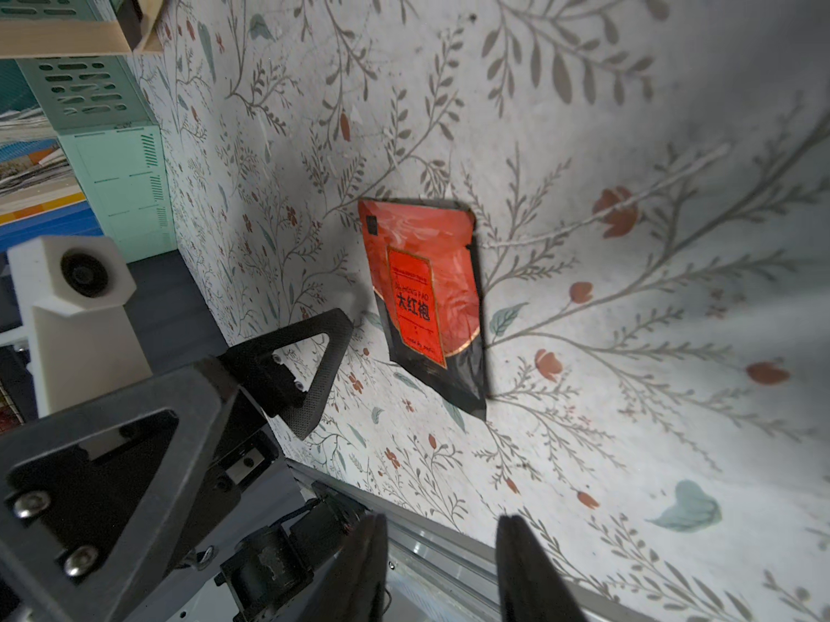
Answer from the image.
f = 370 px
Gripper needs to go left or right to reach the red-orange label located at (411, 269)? Left.
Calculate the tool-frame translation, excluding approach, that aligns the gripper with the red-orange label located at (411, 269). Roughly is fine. Left: 2 cm; up: 3 cm.
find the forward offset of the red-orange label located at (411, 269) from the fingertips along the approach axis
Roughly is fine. Approx. 10 cm.
